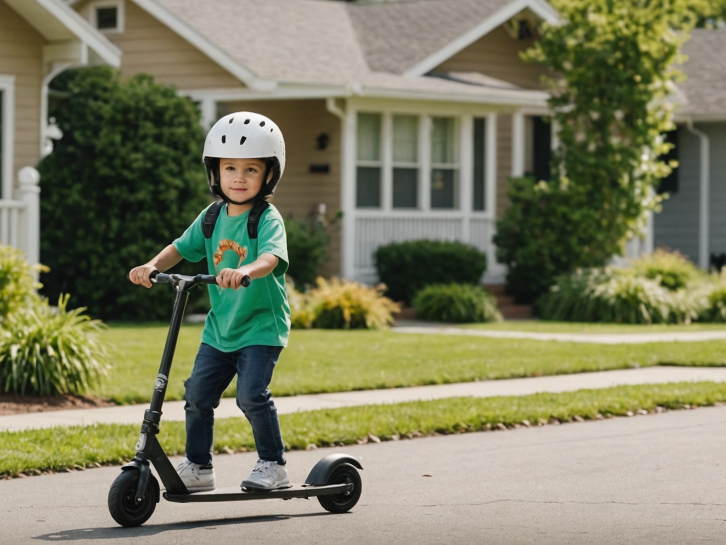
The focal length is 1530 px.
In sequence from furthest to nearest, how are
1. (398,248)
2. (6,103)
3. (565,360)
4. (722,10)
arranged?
1. (722,10)
2. (398,248)
3. (6,103)
4. (565,360)

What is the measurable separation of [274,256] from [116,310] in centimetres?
1346

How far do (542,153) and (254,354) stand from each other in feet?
67.3

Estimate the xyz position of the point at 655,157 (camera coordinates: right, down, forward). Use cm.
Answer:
(482, -189, 2538)

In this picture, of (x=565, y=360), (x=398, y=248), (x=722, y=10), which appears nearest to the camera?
(x=565, y=360)

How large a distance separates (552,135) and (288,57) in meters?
5.60

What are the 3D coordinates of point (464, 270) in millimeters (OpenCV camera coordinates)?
(1521, -37, 23023)

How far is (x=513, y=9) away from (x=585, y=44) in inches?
78.6

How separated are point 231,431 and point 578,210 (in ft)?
46.3

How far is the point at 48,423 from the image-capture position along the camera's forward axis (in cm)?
1057

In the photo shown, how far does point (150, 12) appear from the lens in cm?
2322

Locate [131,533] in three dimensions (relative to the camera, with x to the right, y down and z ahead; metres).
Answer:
(-1.02, 1.15, 6.75)

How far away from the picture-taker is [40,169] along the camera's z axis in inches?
776

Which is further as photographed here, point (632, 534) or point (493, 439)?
point (493, 439)

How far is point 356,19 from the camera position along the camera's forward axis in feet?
91.4

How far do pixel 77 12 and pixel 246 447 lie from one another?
15.7 metres

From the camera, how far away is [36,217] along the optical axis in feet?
57.1

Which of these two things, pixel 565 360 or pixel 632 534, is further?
pixel 565 360

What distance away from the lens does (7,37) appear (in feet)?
61.2

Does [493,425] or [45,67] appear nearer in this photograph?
[493,425]

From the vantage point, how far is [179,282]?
6.82 m

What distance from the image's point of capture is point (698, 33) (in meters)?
33.9

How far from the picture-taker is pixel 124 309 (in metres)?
19.9
